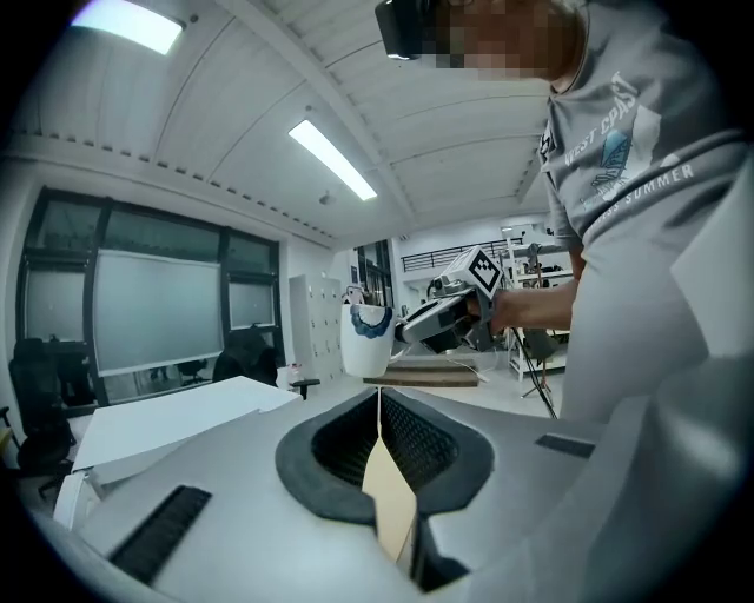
(1) The cup less wide than 3.2cm? Return a boolean.
Solution: false
(2) How far is the cup from where the picture was taken?
Solution: roughly 21.3cm
